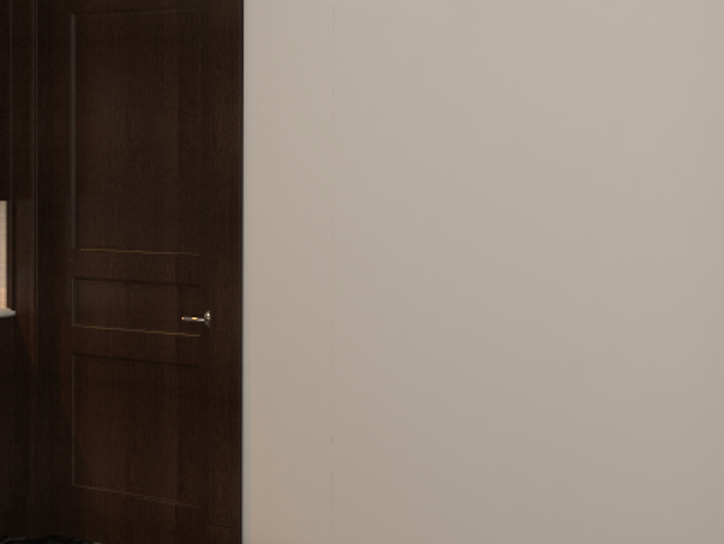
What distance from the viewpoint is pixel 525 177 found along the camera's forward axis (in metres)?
4.85

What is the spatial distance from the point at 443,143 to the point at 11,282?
2.03m

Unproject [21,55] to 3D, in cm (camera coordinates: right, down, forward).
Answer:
(-135, -86, 599)

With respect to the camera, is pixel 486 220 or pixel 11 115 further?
pixel 11 115

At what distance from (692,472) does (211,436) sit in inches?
72.1

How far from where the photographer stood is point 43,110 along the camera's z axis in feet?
19.7

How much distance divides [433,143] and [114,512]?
2.06m

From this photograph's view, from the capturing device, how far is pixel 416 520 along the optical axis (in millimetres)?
5157

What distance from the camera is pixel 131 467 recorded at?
5.95 m

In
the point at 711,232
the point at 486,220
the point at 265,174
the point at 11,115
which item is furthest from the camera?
the point at 11,115

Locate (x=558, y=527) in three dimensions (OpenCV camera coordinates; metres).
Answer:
(0.63, 0.81, 4.87)

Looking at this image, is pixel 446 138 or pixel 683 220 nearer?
pixel 683 220

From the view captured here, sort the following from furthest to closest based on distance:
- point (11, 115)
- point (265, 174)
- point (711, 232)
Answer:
1. point (11, 115)
2. point (265, 174)
3. point (711, 232)

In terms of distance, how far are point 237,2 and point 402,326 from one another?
131cm

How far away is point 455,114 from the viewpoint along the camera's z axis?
4971 mm

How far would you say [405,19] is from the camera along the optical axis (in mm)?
5048

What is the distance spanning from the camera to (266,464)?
548 centimetres

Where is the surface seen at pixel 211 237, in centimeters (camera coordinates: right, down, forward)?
(-55, -13, 554)

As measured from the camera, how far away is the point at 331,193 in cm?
526

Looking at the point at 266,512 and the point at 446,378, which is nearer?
the point at 446,378

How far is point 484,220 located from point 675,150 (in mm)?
692

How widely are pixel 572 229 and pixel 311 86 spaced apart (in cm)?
110

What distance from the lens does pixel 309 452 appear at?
212 inches
